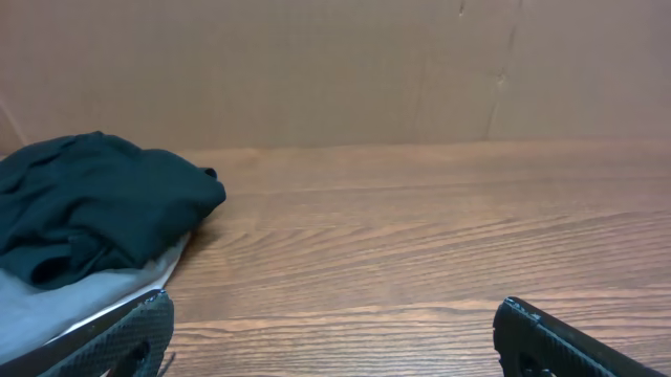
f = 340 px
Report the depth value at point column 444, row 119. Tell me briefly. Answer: Looking through the camera, point column 444, row 119 is about 24.2 inches away.
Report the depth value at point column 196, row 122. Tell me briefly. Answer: Looking through the camera, point column 196, row 122 is about 22.3 inches away.
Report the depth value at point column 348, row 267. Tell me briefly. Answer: Looking through the camera, point column 348, row 267 is about 13.6 inches away.
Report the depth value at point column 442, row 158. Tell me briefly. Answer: Looking through the camera, point column 442, row 158 is about 22.6 inches away.
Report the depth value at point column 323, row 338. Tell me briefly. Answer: Looking through the camera, point column 323, row 338 is about 10.8 inches away.
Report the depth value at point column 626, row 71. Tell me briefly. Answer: Looking through the camera, point column 626, row 71 is about 24.0 inches away.
